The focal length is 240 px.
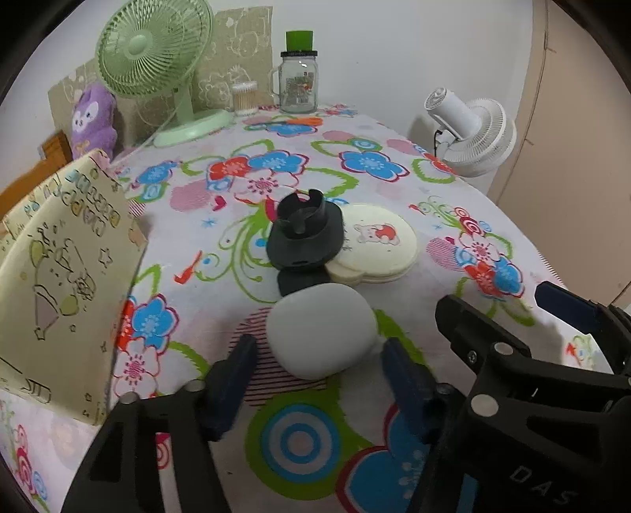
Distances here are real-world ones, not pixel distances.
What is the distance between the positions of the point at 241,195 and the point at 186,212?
5.6cm

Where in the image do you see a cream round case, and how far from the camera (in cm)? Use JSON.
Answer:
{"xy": [379, 245], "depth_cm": 16.1}

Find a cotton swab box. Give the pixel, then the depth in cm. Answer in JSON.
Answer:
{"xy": [245, 99], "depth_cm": 39.3}

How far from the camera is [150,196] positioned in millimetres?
221

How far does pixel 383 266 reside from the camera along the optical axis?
15.0 cm

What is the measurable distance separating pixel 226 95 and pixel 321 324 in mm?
588

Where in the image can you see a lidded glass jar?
(299,83)

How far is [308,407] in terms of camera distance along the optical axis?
0.340 feet

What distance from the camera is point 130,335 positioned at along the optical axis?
12.1 cm

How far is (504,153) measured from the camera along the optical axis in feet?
1.433

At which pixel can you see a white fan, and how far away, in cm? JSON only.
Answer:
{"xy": [473, 130], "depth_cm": 48.1}

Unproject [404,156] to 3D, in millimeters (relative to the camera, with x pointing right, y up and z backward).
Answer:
(116, 161, -284)

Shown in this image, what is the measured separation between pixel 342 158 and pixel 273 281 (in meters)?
0.193

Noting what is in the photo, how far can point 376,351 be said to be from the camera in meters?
0.122

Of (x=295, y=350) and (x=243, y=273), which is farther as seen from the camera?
(x=243, y=273)

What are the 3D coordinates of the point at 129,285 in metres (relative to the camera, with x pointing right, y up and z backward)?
(-0.140, -0.007, -0.140)

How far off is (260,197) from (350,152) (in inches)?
5.67

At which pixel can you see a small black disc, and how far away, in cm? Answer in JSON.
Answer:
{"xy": [304, 280], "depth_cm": 14.6}

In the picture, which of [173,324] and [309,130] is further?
[309,130]

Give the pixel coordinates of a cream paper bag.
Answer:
(67, 284)

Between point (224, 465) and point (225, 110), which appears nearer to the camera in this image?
point (224, 465)

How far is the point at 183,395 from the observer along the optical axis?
65 millimetres

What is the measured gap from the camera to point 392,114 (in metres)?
0.599
